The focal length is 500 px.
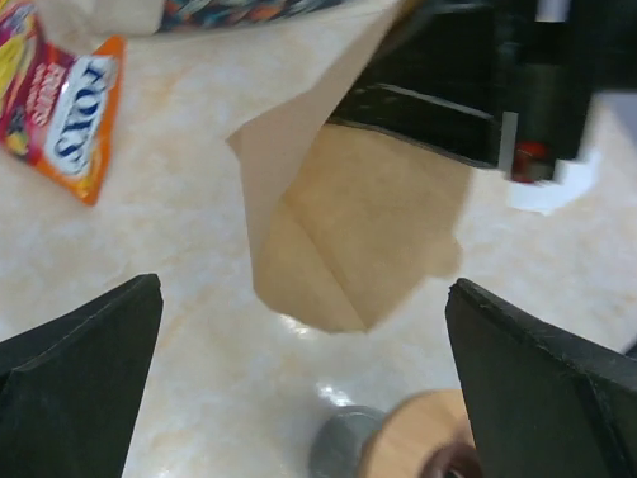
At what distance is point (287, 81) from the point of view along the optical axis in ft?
1.650

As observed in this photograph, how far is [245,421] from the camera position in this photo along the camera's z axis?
0.393 m

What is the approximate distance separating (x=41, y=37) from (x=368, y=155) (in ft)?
0.928

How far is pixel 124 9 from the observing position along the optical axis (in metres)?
0.394

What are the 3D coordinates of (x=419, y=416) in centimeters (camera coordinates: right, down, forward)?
(5.8, 10.3, 29.1)

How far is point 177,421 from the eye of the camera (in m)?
0.376

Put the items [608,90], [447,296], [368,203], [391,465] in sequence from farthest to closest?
[447,296]
[391,465]
[368,203]
[608,90]

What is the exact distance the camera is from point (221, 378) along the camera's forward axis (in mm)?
396

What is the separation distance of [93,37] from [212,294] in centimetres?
25.4

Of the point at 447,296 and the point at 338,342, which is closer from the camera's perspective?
the point at 338,342

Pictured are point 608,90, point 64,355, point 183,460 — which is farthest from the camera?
point 183,460

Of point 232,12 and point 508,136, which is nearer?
point 508,136

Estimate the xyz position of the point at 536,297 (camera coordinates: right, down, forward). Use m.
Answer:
(0.228, 0.061, 0.530)

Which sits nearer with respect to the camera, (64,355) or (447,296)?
(64,355)

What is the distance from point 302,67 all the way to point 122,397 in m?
0.453

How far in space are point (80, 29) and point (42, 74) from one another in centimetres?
11.9

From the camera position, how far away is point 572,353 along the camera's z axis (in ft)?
0.301

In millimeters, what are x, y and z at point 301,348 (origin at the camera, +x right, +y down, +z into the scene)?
(-15, 93, 426)

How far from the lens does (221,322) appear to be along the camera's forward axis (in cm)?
40.9

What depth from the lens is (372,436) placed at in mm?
289

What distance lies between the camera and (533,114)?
14.8 cm

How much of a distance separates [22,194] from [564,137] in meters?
0.388

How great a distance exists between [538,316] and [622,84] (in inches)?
16.94
